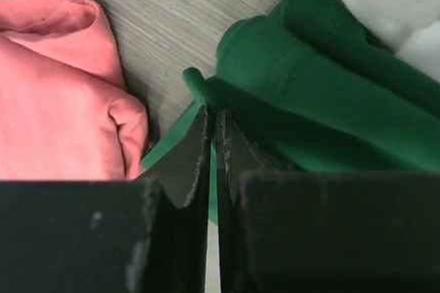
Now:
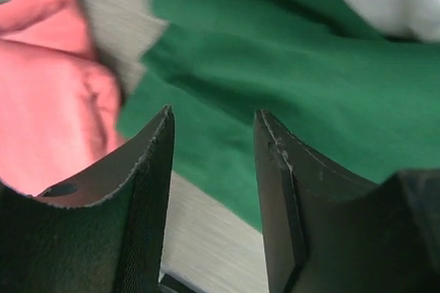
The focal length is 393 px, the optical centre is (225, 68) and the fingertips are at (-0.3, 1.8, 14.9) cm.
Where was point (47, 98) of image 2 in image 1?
[62, 117]
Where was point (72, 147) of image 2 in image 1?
[88, 171]
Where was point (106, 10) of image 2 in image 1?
[140, 31]
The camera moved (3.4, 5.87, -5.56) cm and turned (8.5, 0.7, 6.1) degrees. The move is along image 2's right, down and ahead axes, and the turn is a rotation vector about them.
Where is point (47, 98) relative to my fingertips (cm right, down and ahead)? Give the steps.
Match in image 1: (62, 117)
Lens distortion: small
Without the rotation = (62, 117) rotated by (-8.5, -0.7, -6.1) degrees = (60, 196)
Shift in y = 196 - 98 = 98 px
Pixels from centre = 196 - 68 = 128 px
Depth = (focal length * move down - pixels from centre * move ahead) / shift = (393 * 5.87 - 128 * (-5.56)) / 98 = (2306.91 - (-711.68)) / 98 = 3018.59 / 98 = 30.8 cm
Right of the camera ≈ -14.1 cm
Down from the camera ≈ 2.3 cm
From the fingertips = (right, down, depth) - fingertips = (-14.1, 2.3, 30.8) - (-0.3, 1.8, 14.9) = (-13.8, 0.5, 15.9) cm
Would closing now pinch that exact spot? no
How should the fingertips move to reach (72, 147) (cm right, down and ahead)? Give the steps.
Match in image 1: (88, 171)
Lens distortion: small
Without the rotation = (88, 171) rotated by (-8.5, -0.7, -6.1) degrees = (91, 252)
Shift in y = 252 - 147 = 105 px
Pixels from centre = 252 - 68 = 184 px
Depth = (focal length * move down - pixels from centre * move ahead) / shift = (393 * 5.87 - 184 * (-5.56)) / 105 = (2306.91 - (-1023.04)) / 105 = 3329.95 / 105 = 31.7 cm
Right of the camera = (x - centre x) * depth / focal length = (72 - 225) * 31.7 / 393 = -12.3 cm
Down from the camera = (y - centre y) * depth / focal length = (147 - 68) * 31.7 / 393 = 6.4 cm
From the fingertips = (right, down, depth) - fingertips = (-12.3, 6.4, 31.7) - (-0.3, 1.8, 14.9) = (-12.0, 4.6, 16.8) cm
Would closing now pinch that exact spot? no
